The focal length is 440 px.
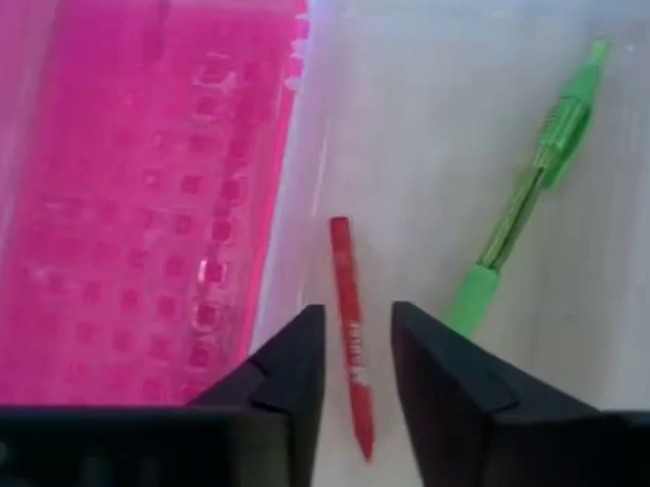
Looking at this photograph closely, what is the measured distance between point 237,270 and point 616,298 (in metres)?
0.142

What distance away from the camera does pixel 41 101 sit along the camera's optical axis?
19.4cm

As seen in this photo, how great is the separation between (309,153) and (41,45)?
0.132 m

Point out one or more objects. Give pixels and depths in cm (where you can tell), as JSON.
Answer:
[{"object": "red crayon", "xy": [351, 339]}, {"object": "green pen", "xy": [530, 203], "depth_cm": 16.4}]

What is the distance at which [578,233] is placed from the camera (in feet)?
0.540

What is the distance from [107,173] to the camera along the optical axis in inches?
7.39

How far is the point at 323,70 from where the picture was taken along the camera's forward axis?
179 millimetres

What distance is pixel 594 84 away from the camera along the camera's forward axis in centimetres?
16.4

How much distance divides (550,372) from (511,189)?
0.226 feet

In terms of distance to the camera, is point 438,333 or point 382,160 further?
point 382,160

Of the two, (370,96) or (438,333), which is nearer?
(438,333)

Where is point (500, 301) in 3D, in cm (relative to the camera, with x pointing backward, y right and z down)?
(-16.5, 6.5, 2.2)

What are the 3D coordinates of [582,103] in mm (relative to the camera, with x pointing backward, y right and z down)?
(-162, 94, -51)

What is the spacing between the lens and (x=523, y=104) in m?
0.171

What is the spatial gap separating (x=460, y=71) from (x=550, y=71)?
1.34 inches

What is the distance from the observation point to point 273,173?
0.586 ft

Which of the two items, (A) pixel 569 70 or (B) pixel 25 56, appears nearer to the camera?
(A) pixel 569 70

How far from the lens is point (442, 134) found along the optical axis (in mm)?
173
